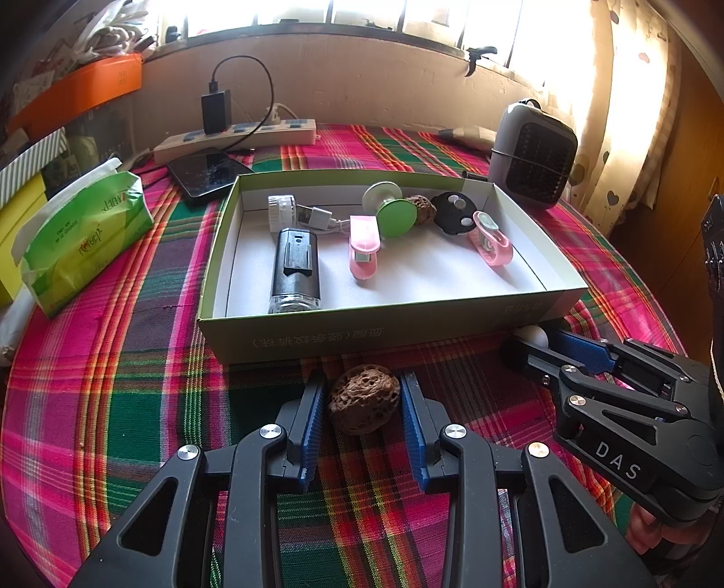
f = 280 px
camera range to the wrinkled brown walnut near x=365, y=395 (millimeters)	100
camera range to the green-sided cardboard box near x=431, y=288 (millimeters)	177
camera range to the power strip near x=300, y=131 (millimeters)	326
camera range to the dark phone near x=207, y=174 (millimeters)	243
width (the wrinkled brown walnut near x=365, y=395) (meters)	0.030
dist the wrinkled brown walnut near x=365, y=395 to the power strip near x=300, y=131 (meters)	0.368
